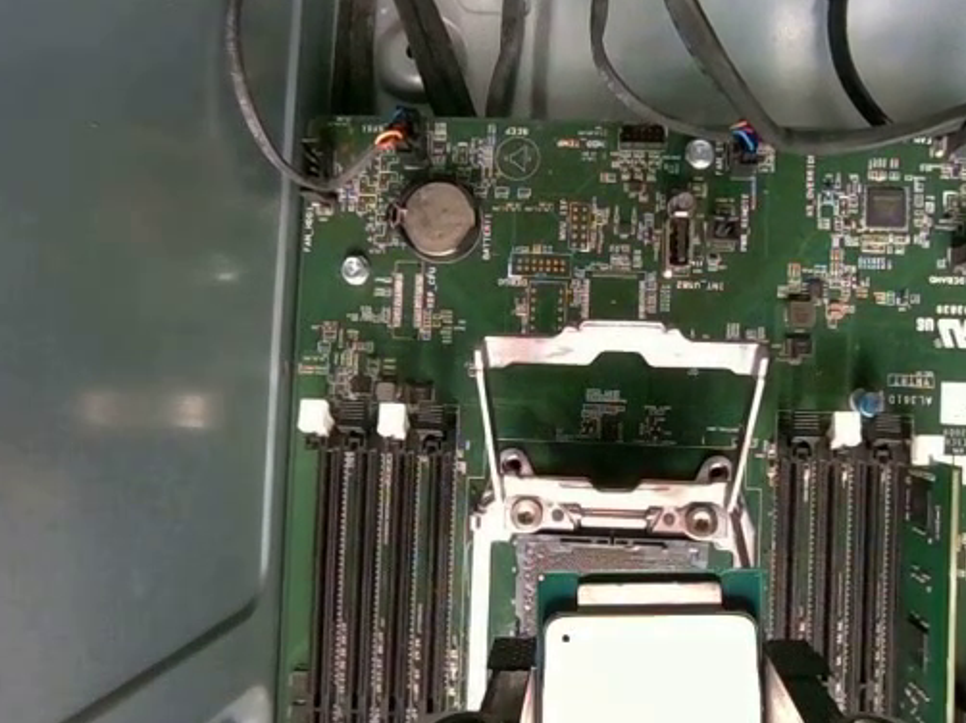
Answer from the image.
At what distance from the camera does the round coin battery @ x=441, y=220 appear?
Estimated at 20.6 centimetres.
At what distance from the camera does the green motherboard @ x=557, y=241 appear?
Estimated at 21.1 centimetres.
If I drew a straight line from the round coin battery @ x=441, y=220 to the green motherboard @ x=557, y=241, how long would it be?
Looks like 3.2 centimetres.
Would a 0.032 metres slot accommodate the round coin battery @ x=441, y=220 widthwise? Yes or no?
yes
